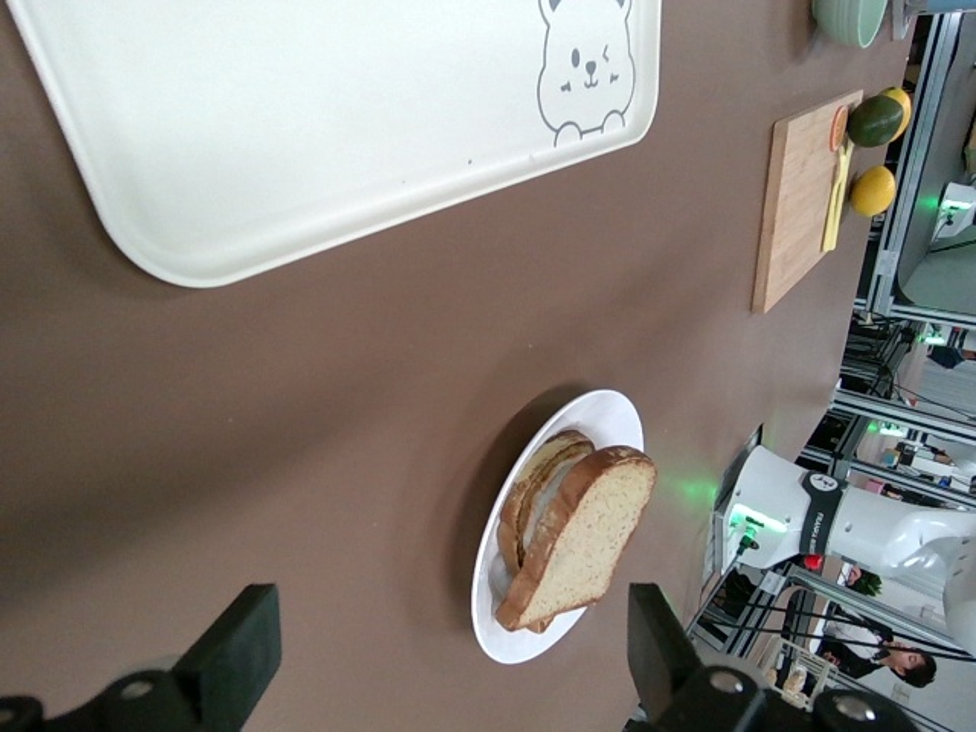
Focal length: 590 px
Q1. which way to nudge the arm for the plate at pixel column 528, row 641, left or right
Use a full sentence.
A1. With respect to the fingers, the plate at pixel column 528, row 641 is located on the right.

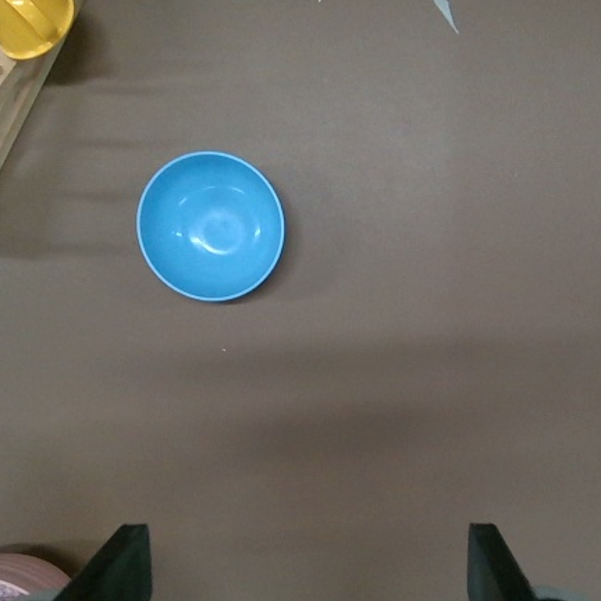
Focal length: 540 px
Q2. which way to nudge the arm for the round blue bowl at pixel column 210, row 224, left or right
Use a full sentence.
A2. With respect to the fingers, the round blue bowl at pixel column 210, row 224 is located on the left.

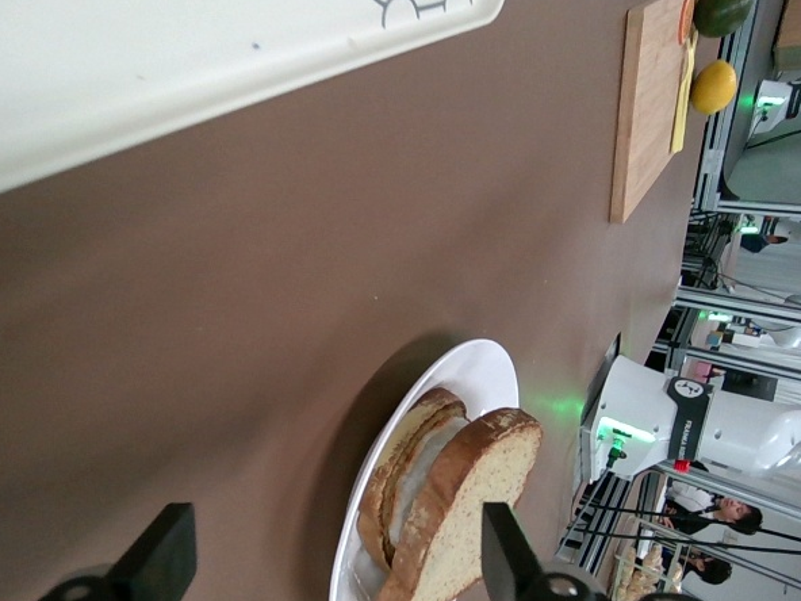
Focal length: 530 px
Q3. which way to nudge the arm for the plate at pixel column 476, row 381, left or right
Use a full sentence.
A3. With respect to the fingers, the plate at pixel column 476, row 381 is located on the right.

